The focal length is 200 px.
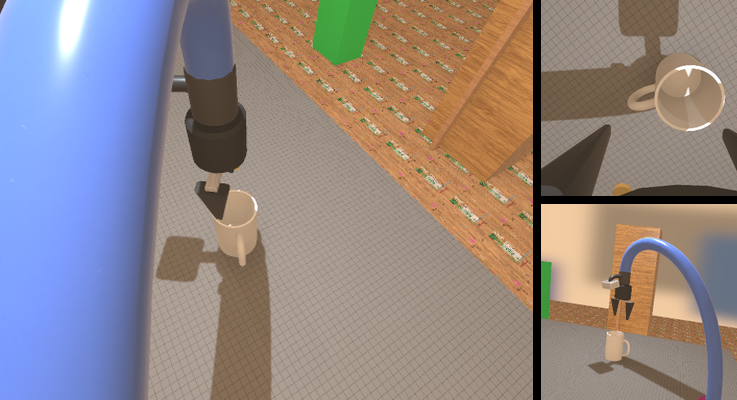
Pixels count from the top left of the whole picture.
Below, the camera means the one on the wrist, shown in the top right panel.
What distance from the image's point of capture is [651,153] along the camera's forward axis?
0.33 meters

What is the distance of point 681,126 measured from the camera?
20.4cm

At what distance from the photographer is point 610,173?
35.6cm

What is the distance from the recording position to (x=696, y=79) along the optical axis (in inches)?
11.07

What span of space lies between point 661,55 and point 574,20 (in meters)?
0.13

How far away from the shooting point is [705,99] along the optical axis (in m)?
0.23

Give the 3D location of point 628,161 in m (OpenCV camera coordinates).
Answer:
(-0.017, 0.107, 0.344)

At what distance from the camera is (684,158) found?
0.33 metres

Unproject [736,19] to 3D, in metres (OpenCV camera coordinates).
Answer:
(0.131, -0.105, 0.253)

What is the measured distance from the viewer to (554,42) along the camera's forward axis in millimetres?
287

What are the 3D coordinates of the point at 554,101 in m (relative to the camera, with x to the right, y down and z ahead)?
(-0.132, 0.006, 0.319)

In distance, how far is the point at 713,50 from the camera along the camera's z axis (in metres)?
0.27

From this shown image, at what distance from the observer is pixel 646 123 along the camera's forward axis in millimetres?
317

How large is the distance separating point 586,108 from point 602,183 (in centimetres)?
14.6
